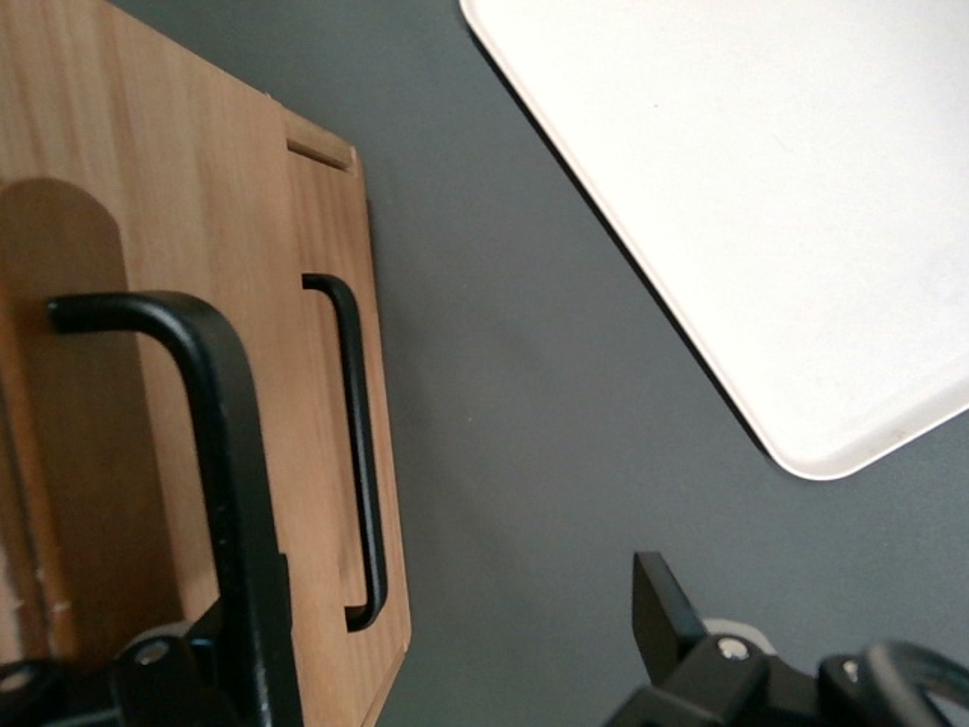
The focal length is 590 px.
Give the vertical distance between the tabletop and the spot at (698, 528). The spot at (698, 528) is 0.000 m above the tabletop.
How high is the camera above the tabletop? The lens's height over the tabletop is 0.375 m.
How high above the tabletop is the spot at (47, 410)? The spot at (47, 410) is 0.276 m above the tabletop.
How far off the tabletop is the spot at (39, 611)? Relative to the tabletop, the height of the spot at (39, 611) is 0.287 m.
